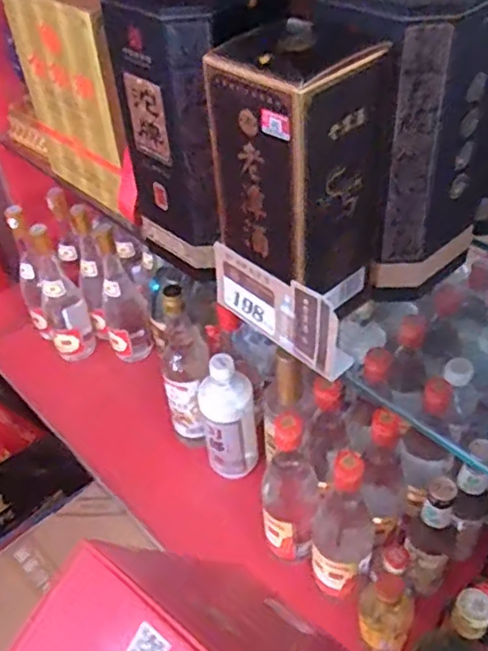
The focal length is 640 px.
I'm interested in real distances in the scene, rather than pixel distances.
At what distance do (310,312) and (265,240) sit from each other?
75mm

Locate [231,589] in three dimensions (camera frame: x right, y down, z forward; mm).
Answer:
(-10, 223, 546)

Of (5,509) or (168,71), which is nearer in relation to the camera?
(168,71)

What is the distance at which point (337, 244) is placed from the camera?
0.573 m

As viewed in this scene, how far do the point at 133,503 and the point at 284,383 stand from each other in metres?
0.584

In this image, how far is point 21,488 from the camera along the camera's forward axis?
1.091 m

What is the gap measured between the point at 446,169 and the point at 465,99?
66 millimetres

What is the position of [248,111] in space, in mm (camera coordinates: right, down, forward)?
(3, -166, 493)

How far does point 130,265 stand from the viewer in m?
1.183

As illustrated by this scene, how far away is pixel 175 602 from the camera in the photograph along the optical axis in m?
0.543

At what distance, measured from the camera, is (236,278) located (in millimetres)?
630

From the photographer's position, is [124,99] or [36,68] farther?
[36,68]

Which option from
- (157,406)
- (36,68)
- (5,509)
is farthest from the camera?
(157,406)

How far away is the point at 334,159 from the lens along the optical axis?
51.4 cm

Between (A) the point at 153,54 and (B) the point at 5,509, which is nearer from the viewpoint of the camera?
(A) the point at 153,54

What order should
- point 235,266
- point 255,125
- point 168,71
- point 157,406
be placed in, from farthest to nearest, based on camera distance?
point 157,406, point 235,266, point 168,71, point 255,125

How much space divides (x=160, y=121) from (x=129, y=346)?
642mm

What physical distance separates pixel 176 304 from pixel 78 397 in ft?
1.639

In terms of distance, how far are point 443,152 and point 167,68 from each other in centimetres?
25.1

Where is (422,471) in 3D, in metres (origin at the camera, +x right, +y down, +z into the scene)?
(0.226, 0.185, 0.821)

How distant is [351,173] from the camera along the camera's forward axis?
1.729ft

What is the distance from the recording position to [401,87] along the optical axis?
507 mm

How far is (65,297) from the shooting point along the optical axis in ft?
3.736
